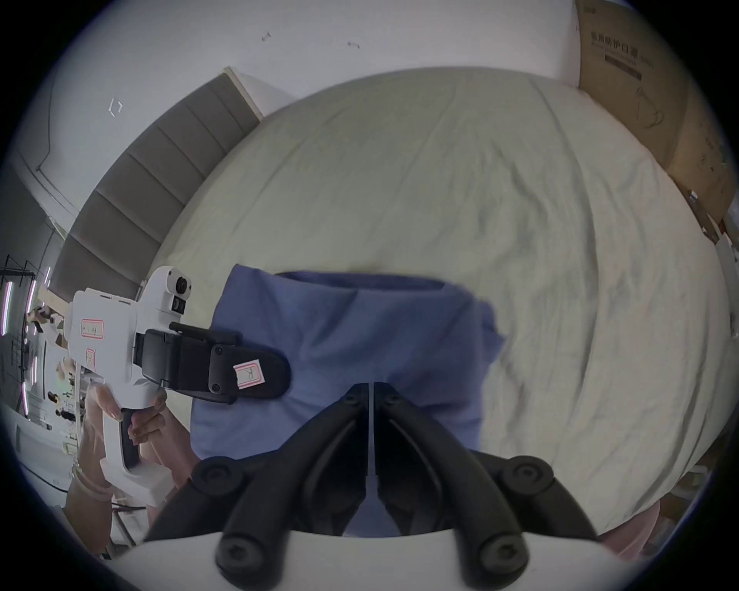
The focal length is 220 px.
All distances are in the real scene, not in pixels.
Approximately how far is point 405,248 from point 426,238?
2.2 centimetres

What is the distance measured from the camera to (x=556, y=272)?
0.14 metres

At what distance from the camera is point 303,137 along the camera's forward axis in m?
0.39

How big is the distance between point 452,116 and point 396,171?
0.633 ft

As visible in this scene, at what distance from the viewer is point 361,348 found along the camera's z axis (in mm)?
155

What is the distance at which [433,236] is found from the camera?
19.0 cm

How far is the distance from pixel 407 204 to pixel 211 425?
0.33 metres

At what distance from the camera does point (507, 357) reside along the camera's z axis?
0.437ft

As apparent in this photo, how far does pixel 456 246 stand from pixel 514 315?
0.08m

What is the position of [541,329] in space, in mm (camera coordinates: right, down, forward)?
(130, 26, 131)

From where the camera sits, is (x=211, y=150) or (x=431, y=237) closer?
(x=431, y=237)

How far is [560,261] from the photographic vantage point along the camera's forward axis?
14.3cm

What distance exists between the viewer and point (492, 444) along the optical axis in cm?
11.2

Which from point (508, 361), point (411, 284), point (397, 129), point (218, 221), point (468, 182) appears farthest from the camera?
point (218, 221)

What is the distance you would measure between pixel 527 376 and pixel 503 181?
200 millimetres

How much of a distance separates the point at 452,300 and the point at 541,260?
9.3 centimetres

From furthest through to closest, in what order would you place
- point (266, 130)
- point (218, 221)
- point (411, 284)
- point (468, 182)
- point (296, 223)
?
point (266, 130) → point (218, 221) → point (296, 223) → point (468, 182) → point (411, 284)

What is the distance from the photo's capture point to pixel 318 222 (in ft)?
0.80

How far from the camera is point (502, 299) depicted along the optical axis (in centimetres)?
15.0

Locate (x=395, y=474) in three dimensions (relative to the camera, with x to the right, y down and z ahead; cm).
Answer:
(1.0, 7.1, 6.8)

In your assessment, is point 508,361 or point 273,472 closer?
point 273,472

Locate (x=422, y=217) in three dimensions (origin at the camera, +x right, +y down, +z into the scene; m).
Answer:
(0.053, -0.077, 0.203)
